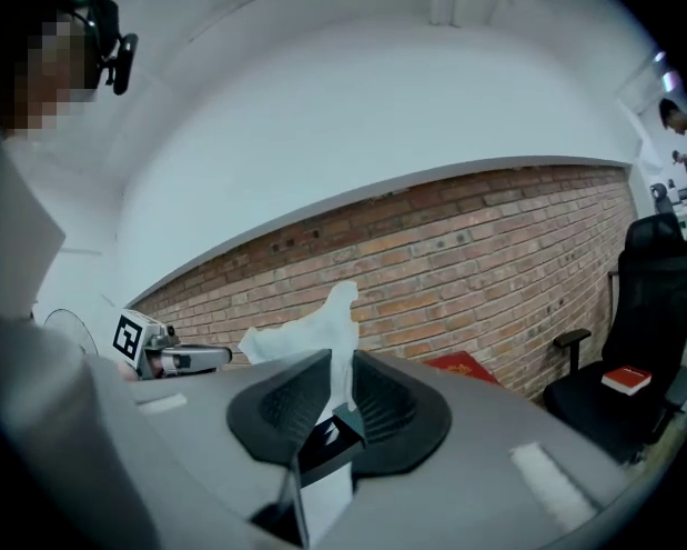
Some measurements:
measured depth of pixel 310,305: 0.666 m
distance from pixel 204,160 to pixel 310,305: 0.958 m
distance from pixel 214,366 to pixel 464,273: 0.754 m
